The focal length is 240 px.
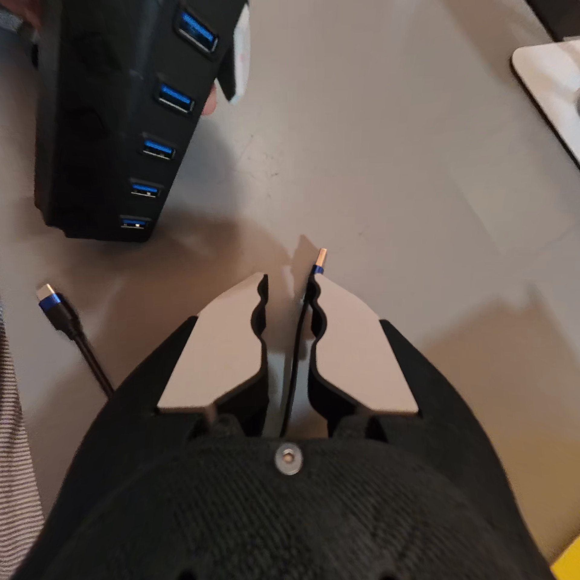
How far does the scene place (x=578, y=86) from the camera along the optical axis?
0.28 metres

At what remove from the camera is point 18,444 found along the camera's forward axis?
177 mm

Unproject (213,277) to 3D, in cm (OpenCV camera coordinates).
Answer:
(-4.8, -0.8, 15.4)

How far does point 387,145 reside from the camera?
20.8 centimetres

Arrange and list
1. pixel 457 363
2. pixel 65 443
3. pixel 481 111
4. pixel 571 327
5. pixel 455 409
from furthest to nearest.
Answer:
pixel 481 111 > pixel 571 327 > pixel 457 363 > pixel 65 443 > pixel 455 409

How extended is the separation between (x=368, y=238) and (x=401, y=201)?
0.05m

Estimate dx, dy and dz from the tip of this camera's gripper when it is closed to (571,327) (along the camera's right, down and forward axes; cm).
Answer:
(22.6, 3.8, 5.0)

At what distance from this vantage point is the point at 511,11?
297 mm

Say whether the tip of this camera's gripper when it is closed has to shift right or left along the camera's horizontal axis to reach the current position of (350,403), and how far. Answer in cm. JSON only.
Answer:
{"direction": "right", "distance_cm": 1.7}

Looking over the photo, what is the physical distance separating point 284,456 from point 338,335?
44 mm

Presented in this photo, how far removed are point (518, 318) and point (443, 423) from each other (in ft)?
0.62

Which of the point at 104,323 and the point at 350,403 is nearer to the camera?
the point at 350,403

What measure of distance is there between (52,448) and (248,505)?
137 mm

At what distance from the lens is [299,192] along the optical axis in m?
0.18

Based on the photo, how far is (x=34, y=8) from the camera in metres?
0.11

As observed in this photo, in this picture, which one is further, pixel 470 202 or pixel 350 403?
pixel 470 202

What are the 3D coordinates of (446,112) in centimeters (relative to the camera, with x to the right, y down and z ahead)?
(14.8, -16.9, 23.1)

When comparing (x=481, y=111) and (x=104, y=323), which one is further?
(x=481, y=111)

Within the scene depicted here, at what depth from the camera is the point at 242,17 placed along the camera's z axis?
0.10m

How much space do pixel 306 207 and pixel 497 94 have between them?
0.851 ft

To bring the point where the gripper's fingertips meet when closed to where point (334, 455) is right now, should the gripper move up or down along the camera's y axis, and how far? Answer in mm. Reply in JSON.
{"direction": "down", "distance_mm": 42}

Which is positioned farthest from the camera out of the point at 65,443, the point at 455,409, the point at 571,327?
the point at 571,327

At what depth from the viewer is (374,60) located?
0.755 feet

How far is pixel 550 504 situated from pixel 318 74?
36.0 cm

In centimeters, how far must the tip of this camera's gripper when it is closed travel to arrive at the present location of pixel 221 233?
5.6

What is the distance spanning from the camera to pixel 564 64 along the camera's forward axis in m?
0.28

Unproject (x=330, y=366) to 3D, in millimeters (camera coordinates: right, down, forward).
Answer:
(12, 24, 76)
